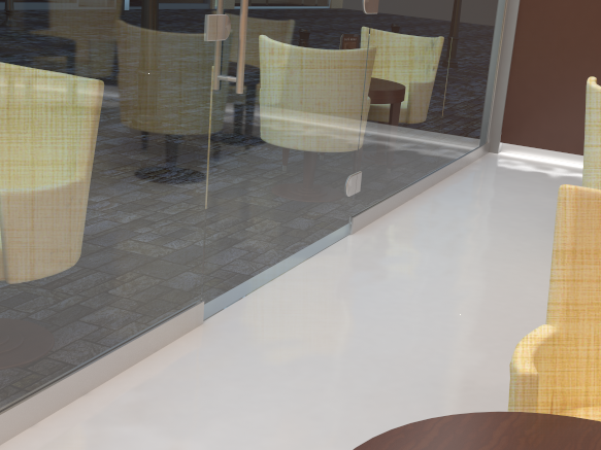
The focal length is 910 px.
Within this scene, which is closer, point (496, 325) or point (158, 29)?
point (158, 29)

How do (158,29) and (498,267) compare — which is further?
(498,267)

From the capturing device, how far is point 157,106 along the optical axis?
3.23 m

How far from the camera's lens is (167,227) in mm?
3436

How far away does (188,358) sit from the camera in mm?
3467

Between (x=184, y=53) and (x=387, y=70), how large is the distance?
2202mm

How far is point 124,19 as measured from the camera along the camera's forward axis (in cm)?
297

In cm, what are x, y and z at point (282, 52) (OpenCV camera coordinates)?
(-7, -76, 403)

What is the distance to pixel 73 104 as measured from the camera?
2.82m

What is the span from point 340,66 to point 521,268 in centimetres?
145

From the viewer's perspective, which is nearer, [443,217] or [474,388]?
[474,388]

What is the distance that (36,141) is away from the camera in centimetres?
270

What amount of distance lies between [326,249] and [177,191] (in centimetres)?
161

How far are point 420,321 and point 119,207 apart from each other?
151cm

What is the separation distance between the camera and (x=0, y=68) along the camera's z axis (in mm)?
2518

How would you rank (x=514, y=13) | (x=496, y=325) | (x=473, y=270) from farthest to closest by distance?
(x=514, y=13) > (x=473, y=270) > (x=496, y=325)

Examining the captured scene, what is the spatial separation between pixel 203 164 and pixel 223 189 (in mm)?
214

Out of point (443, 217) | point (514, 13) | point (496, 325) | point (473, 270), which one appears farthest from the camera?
point (514, 13)

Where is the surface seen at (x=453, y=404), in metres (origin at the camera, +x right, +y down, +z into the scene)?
(0.55, 0.64, 3.25)

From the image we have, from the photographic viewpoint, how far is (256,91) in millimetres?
3875

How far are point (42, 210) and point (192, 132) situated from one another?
84cm

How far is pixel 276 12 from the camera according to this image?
3.91m

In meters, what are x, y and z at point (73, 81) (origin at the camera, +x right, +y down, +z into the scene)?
(-0.68, -0.43, 2.80)
